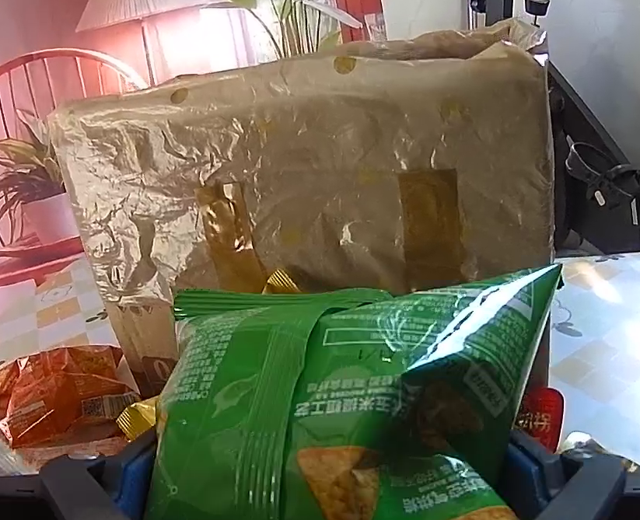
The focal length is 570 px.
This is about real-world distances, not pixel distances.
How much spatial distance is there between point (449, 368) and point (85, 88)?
963 millimetres

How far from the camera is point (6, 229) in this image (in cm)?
91.6

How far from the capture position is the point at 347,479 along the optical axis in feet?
0.28

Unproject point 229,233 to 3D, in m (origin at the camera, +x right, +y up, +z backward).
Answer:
(-0.050, 0.015, -0.316)

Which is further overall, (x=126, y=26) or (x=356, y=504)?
(x=126, y=26)

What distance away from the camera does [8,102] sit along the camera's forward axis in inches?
33.40

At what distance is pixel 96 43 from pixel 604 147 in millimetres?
948

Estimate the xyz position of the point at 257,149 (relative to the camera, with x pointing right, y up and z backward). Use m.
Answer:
(-0.031, 0.055, -0.288)

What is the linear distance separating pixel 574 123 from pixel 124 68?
867 millimetres

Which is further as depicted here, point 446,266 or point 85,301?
point 85,301

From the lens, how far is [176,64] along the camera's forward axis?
3.168 feet

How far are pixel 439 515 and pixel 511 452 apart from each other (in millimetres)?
28

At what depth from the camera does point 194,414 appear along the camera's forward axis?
10.0 cm

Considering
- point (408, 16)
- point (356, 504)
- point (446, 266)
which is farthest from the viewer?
point (408, 16)

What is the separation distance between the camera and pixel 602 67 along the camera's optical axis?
126.5 cm

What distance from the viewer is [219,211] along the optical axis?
311mm

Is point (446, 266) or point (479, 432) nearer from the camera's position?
point (479, 432)

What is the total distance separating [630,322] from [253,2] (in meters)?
0.87

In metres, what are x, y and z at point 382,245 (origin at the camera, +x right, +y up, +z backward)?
(0.031, 0.007, -0.291)

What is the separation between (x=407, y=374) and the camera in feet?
0.31

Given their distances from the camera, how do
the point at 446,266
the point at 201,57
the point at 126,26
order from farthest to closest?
the point at 201,57, the point at 126,26, the point at 446,266

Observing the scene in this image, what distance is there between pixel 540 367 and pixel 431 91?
159mm

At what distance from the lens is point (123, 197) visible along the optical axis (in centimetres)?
33.2
